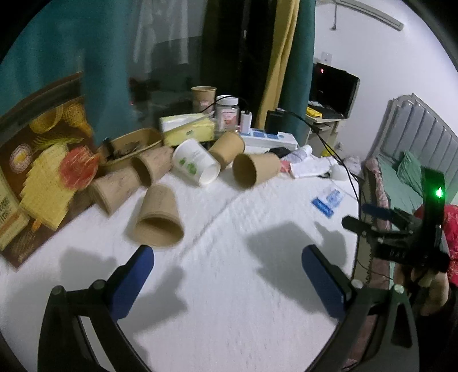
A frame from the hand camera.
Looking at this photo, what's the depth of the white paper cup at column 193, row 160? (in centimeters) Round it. 33 cm
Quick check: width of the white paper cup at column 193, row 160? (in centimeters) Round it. 6 cm
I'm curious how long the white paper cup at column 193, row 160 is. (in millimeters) 104 mm
